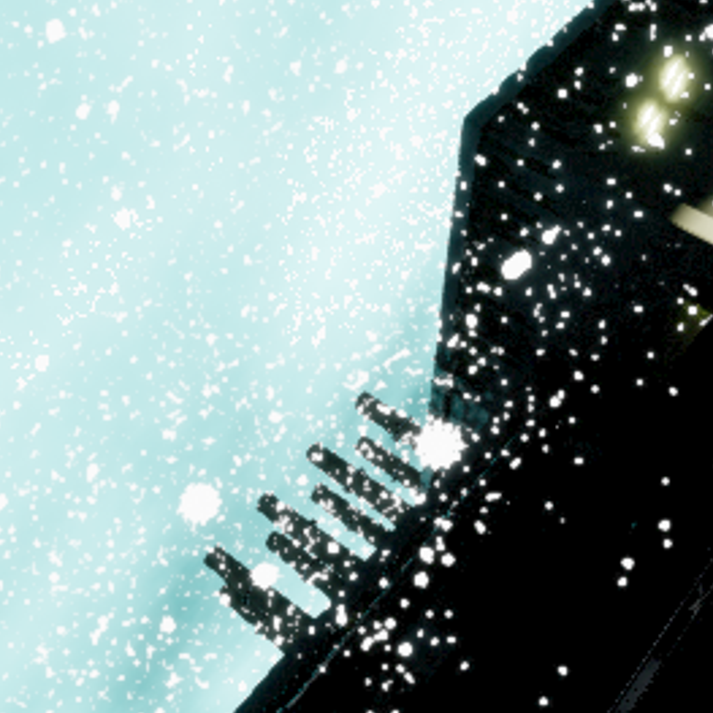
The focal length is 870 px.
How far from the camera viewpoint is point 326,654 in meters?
30.2

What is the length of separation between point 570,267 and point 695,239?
5886 millimetres

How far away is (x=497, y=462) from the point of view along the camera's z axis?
1329 inches

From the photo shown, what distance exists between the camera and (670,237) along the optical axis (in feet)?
96.1

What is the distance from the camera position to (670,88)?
27.6 m

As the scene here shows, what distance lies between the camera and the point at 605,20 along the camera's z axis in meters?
35.2

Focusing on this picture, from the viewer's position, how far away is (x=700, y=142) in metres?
31.8

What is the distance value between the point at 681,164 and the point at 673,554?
20.3 m

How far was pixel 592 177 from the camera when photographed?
30135mm

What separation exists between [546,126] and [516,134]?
1.60 m

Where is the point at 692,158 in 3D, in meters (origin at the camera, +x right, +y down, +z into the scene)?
(11.63, -6.57, 31.35)

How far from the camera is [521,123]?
31781 mm

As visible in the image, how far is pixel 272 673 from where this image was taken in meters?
29.3

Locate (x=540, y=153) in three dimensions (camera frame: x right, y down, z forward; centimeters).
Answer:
(629, -667, 3087)

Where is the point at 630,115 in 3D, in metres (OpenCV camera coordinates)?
(9.89, -8.42, 32.92)

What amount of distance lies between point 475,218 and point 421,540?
41.8 ft
